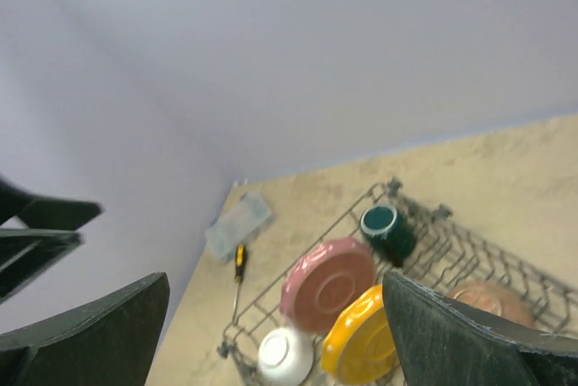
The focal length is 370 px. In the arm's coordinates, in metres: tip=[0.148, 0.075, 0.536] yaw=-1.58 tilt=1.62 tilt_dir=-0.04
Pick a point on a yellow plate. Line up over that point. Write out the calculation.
Yellow plate: at (357, 347)
Where the gripper would land: below the image
Gap right in the image ≈ -0.107 m
Gap up in the image ≈ 0.160 m
Image right, in the arm's axes = (cos(yaw), sin(yaw)) = (cos(-1.58), sin(-1.58)) = (-0.009, -1.000)
Image up, in the arm's axes = (-sin(yaw), cos(yaw)) = (1.000, -0.009)
Move = gap right × image right + gap up × image up = -0.107 × (-0.009, -1.000) + 0.160 × (1.000, -0.009) = (0.161, 0.106) m
New position = tip + move = (0.148, 0.075) + (0.161, 0.106) = (0.309, 0.181) m
Length of the move = √(0.161² + 0.106²) = 0.193 m
Already lined up (within 0.02 m)? 0.193 ≥ 0.02, so no
